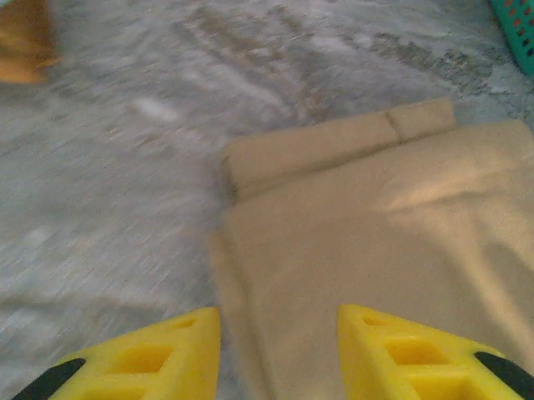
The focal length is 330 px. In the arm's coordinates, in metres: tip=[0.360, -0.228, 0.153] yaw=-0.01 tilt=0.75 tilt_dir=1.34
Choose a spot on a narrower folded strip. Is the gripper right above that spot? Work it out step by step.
Narrower folded strip: pixel (334, 150)
Where the gripper would land: (239, 308)
Offset right in the image: about 0.061 m
Offset up in the image: about 0.103 m
Image right, in the arm's axes = (cos(yaw), sin(yaw)) = (cos(-0.01), sin(-0.01)) = (1.000, -0.010)
Image up, in the arm's axes = (-sin(yaw), cos(yaw)) = (0.010, 1.000)
Move = offset right * image right + offset up * image up = 0.061 * (1.000, -0.010) + 0.103 * (0.010, 1.000) = (0.062, 0.102) m
Goal = tip + move = (0.360, -0.228) + (0.062, 0.102) = (0.422, -0.126) m
Length of the move = sqrt(0.062^2 + 0.102^2) = 0.119 m
Lined up (within 0.02 m)? 0.119 >= 0.02, so no
